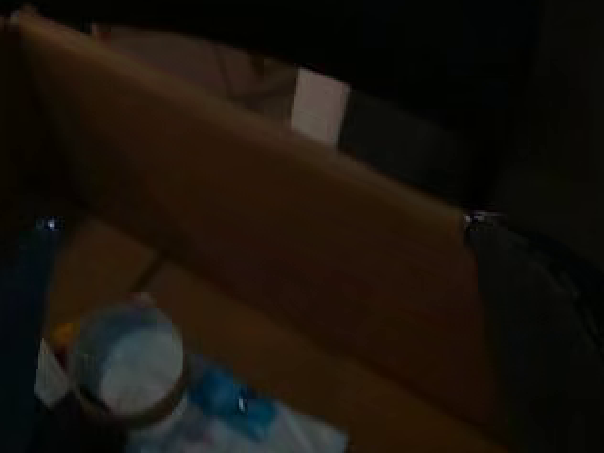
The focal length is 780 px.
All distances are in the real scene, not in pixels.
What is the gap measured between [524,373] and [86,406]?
1.179 feet

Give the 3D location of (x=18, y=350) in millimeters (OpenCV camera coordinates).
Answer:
(-32, 14, 86)

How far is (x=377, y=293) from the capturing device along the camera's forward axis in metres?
0.45

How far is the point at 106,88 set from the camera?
1.507ft

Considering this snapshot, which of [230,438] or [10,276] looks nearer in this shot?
[10,276]

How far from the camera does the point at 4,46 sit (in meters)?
0.47

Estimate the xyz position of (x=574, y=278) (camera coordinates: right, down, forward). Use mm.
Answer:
(29, 5, 89)

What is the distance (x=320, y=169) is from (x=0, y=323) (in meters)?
0.34

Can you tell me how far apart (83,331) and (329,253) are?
144 millimetres

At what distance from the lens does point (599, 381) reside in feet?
0.27

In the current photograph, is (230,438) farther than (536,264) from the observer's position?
Yes

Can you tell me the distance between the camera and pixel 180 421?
17.50 inches

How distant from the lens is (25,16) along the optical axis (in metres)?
0.47

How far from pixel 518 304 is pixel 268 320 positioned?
0.43m

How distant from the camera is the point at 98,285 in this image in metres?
0.52

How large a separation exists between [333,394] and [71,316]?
0.17 metres

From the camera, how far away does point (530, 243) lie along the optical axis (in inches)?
3.85

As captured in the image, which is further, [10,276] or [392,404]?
[392,404]

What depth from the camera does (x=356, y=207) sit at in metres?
0.42

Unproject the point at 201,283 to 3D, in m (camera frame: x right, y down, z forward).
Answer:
(-0.068, 0.038, 0.527)

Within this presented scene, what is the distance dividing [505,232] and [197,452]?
364mm
